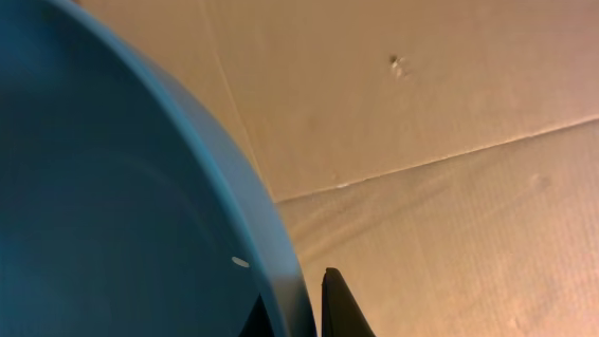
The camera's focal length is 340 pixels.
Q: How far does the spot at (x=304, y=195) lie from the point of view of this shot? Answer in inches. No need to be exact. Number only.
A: 17
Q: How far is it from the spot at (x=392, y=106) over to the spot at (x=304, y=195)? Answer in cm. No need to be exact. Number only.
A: 15
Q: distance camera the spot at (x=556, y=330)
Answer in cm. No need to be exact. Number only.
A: 36
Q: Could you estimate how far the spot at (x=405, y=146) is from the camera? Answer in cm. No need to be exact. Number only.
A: 37
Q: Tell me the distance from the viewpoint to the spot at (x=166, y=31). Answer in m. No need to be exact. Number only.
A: 0.44
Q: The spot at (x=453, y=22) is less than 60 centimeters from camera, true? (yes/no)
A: yes
